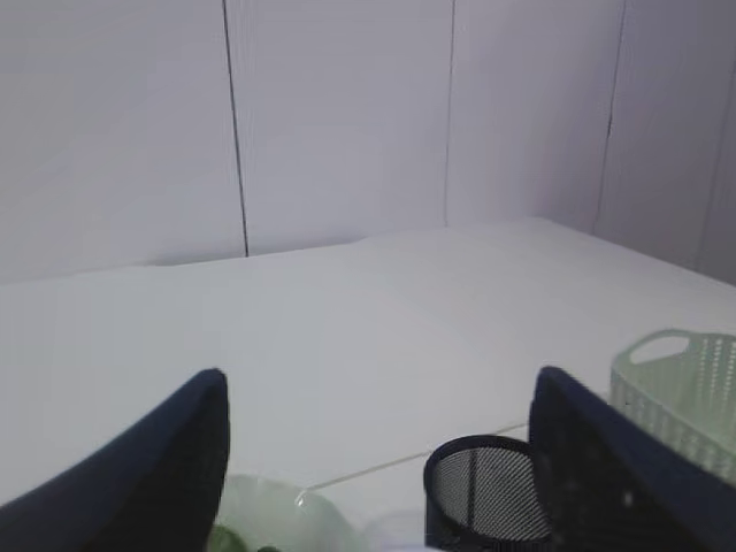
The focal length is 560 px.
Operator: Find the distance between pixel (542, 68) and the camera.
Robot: About 0.984 meters.
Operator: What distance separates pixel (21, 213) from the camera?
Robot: About 0.764 meters.
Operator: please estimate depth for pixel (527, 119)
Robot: About 1.011 meters.
